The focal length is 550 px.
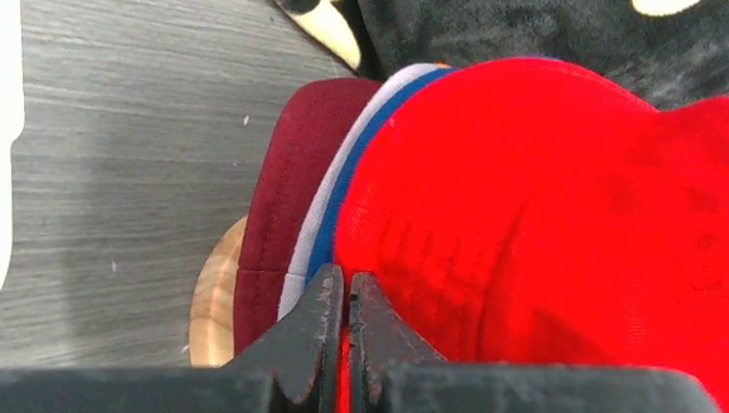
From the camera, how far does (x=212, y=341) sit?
265 millimetres

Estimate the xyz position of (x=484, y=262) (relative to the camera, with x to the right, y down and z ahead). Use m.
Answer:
(0.029, 0.014, 0.134)

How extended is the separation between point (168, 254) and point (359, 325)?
7.92 inches

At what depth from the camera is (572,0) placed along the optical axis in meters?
0.32

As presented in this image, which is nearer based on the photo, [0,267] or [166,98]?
[0,267]

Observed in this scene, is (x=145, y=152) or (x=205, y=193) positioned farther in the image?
(x=205, y=193)

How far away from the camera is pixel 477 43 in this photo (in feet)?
1.16

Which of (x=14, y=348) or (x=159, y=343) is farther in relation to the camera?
(x=159, y=343)

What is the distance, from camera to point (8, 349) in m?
0.22

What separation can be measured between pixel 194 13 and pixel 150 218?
0.12 meters

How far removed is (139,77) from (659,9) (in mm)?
294

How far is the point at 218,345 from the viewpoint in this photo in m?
0.26

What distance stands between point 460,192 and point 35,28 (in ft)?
0.70

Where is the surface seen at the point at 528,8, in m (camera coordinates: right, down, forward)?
(0.096, -0.117, 0.325)

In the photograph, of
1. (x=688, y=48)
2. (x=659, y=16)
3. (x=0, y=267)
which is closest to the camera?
(x=0, y=267)

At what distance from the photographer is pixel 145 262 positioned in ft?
0.87

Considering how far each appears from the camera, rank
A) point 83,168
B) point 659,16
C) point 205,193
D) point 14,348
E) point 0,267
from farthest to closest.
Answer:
1. point 659,16
2. point 205,193
3. point 83,168
4. point 14,348
5. point 0,267

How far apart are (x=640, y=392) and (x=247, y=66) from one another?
0.32m

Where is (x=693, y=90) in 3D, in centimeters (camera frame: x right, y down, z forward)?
(24.5, -8.7, 41.1)

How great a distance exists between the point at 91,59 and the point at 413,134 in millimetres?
187

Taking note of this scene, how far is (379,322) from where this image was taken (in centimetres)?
10.0

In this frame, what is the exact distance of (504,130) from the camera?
0.15 meters

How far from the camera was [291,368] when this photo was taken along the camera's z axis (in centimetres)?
7.9
